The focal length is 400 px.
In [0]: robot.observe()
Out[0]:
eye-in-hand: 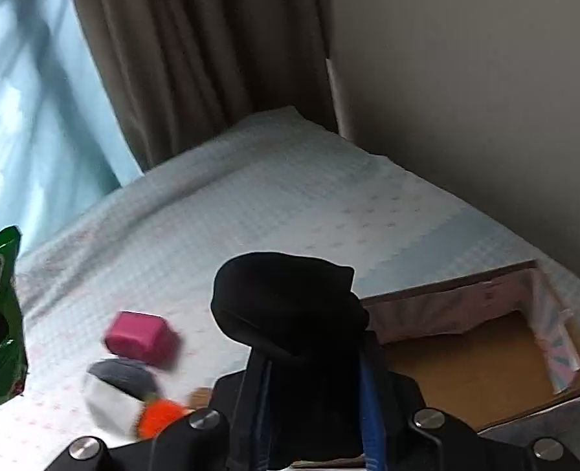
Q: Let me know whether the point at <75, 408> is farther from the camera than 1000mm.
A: no
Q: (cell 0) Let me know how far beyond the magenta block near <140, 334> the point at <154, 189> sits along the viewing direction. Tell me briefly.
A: Just about 252mm.
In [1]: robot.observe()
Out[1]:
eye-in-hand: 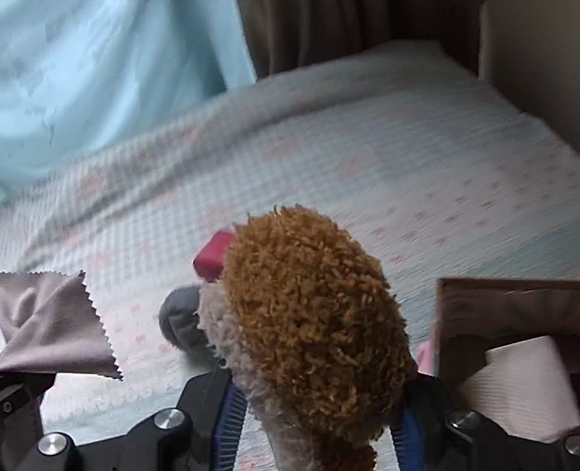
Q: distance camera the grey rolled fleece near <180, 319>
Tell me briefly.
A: 395mm or so.
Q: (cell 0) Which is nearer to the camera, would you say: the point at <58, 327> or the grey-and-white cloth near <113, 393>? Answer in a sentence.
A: The closer one is the grey-and-white cloth near <113, 393>.
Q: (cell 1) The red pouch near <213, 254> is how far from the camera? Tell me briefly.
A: 469mm.
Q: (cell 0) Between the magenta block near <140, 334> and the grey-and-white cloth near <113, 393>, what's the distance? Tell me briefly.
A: Around 108mm.
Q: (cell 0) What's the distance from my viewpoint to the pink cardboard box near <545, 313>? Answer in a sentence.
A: Its depth is about 366mm.
